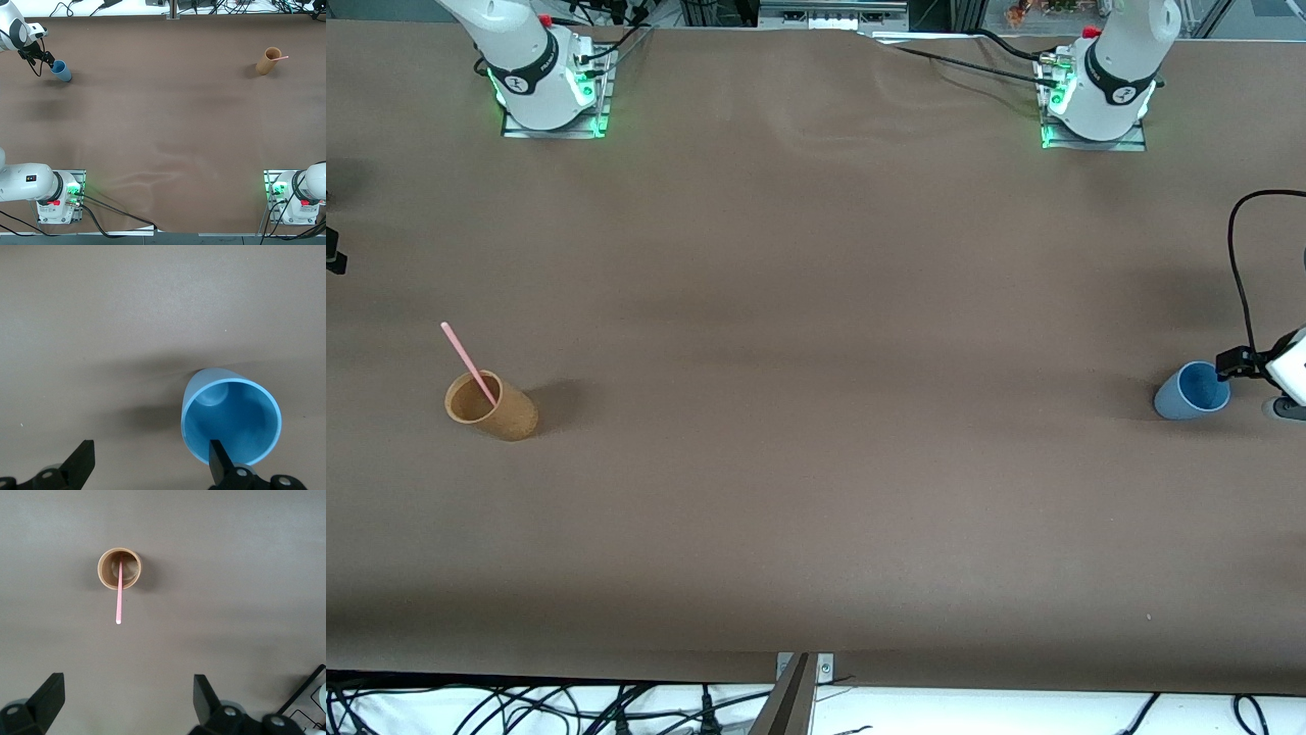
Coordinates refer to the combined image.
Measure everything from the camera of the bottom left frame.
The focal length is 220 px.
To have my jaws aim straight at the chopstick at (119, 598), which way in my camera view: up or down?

Up.

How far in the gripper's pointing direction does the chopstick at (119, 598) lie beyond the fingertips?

22.1 centimetres.

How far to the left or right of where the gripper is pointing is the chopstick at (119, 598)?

3.3 centimetres to the left.

